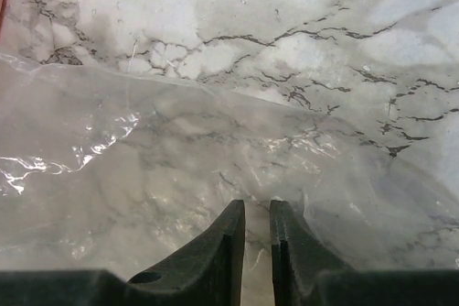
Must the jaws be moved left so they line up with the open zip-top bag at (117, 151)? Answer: yes
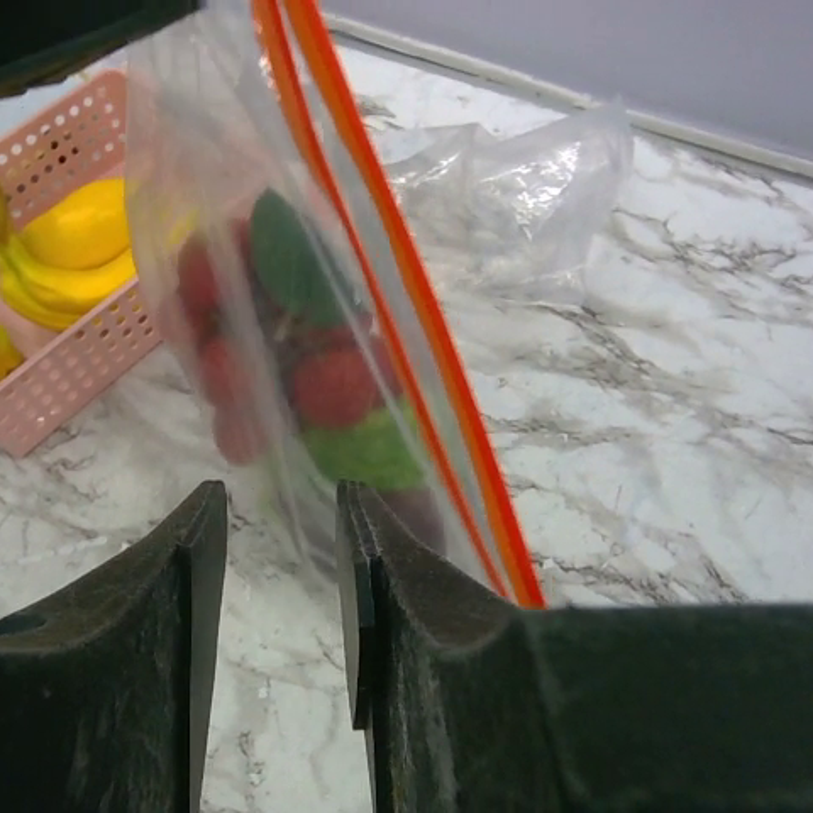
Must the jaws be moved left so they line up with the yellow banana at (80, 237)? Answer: yes
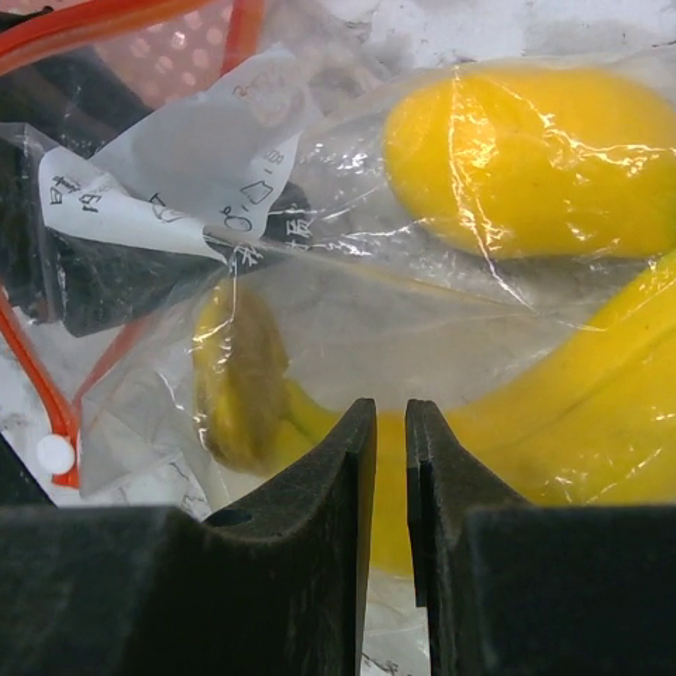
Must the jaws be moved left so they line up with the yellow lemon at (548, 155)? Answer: no
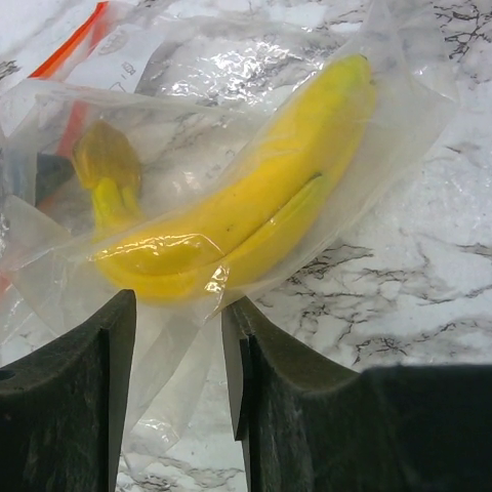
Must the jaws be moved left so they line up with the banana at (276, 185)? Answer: no
